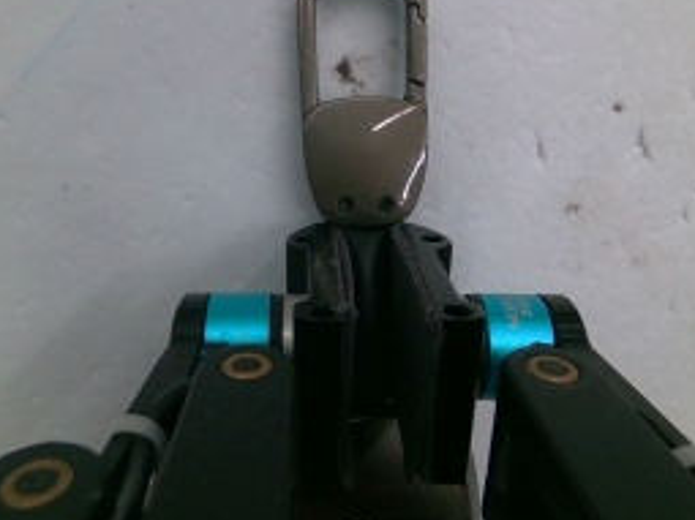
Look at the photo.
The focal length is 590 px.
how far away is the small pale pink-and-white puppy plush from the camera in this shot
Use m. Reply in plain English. I don't see any small pale pink-and-white puppy plush in this image.
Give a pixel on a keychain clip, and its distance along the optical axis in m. [361, 123], 0.086 m
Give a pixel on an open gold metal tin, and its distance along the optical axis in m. I don't see the open gold metal tin anywhere in the frame.
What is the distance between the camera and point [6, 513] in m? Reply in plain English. It's about 0.052 m away.
